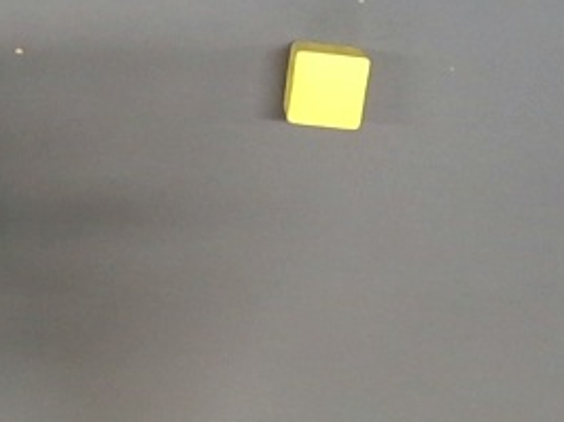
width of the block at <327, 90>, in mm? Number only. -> 55
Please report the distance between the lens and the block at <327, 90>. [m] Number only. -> 0.551
